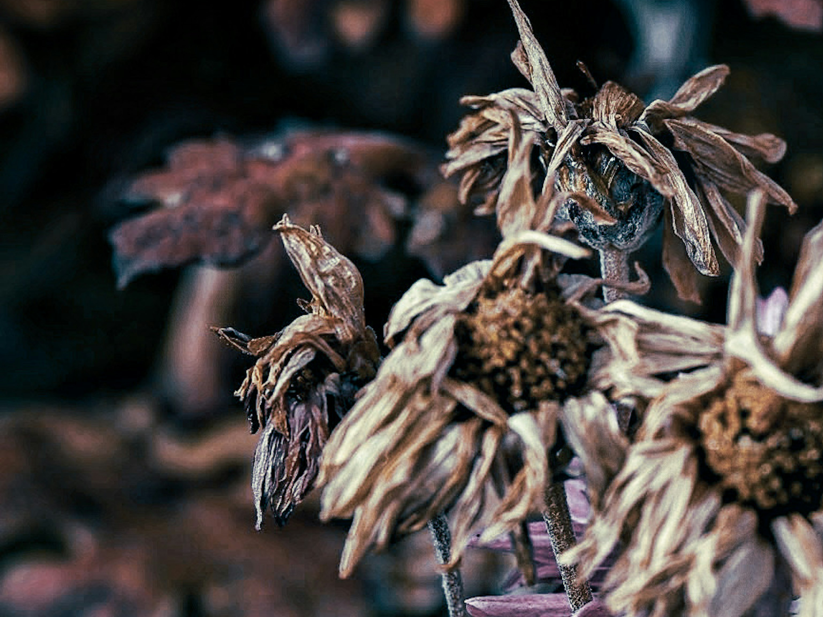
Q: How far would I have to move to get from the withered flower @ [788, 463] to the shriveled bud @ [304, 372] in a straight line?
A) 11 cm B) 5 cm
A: B) 5 cm
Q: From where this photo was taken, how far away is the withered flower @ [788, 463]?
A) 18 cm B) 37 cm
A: A) 18 cm
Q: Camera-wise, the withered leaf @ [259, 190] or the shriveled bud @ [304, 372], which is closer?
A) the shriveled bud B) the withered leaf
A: A) the shriveled bud
